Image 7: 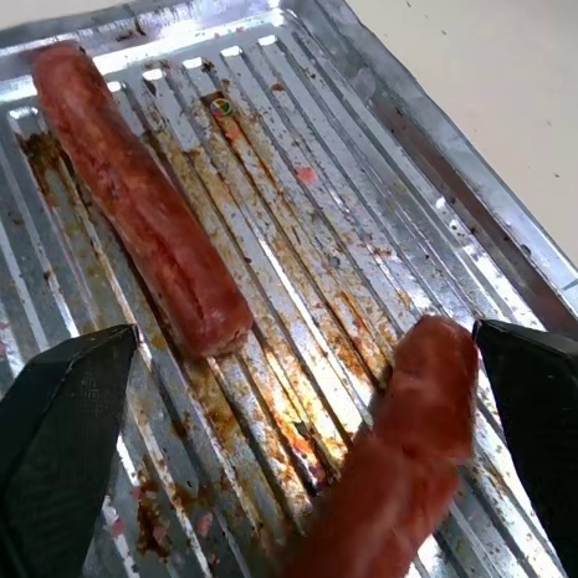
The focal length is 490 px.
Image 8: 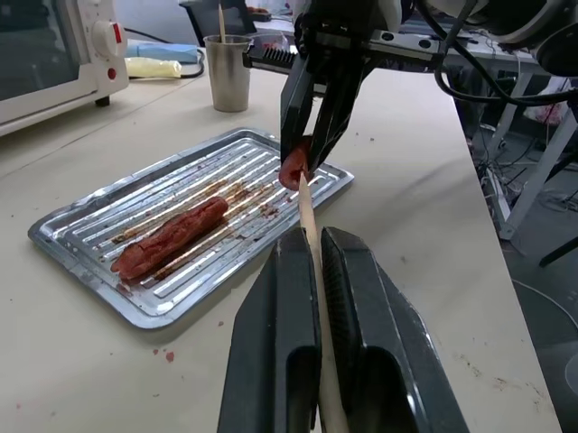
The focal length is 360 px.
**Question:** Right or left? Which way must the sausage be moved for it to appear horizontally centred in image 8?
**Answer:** right

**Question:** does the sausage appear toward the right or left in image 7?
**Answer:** left

